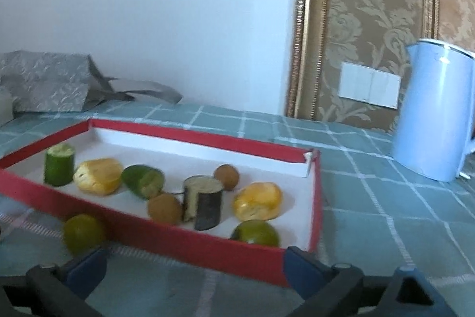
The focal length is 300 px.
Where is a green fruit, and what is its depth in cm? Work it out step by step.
Position in the image: (144, 180)
Edges: (121, 173), (162, 188)
Apparent size = sqrt((162 - 121)**2 + (188 - 173)**2) = 44 px
Actual size ~ 4.4 cm
Depth = focal length * actual size / apparent size = 300 * 4.4 / 44 = 30.0 cm
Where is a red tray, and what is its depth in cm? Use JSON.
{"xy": [200, 248], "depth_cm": 19.8}
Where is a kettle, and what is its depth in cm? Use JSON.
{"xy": [434, 142], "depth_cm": 37.4}
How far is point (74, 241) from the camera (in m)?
0.192
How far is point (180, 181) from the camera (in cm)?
32.2
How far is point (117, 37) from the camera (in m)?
0.777
